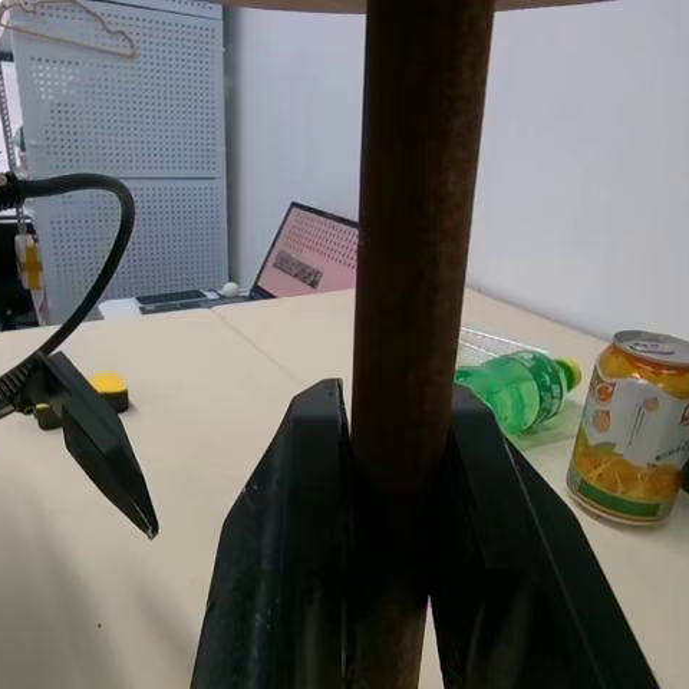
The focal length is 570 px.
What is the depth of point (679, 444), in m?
0.329
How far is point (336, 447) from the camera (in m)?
0.068
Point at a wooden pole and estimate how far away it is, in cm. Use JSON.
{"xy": [428, 46], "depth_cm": 5.6}
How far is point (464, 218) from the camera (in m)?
0.061
